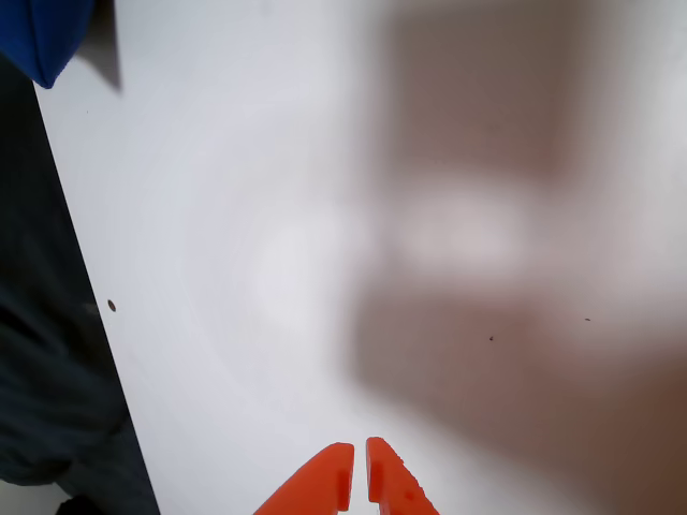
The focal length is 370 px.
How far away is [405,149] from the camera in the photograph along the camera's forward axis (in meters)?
0.08

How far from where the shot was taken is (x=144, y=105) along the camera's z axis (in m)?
0.12

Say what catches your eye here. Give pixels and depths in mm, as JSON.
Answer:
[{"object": "bag", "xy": [43, 37], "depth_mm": 105}]

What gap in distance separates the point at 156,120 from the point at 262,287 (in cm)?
6.5

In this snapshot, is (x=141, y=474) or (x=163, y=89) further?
(x=141, y=474)

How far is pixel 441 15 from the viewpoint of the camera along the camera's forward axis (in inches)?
2.74

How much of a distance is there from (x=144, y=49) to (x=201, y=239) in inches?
2.41

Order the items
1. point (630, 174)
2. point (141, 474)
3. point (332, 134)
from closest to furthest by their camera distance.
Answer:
point (630, 174) → point (332, 134) → point (141, 474)

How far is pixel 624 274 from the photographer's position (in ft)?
0.23

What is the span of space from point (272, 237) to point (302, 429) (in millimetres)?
77

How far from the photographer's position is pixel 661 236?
0.06 metres

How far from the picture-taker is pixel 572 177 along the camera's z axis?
68 millimetres

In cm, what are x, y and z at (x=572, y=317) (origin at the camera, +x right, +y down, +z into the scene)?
(4.8, 1.1, 7.7)

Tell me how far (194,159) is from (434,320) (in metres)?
0.09

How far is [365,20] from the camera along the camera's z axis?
77mm

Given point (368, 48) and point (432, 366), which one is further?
point (432, 366)

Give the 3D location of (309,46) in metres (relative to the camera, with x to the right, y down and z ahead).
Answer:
(-0.007, -0.050, 0.085)

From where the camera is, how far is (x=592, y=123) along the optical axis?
0.06 metres
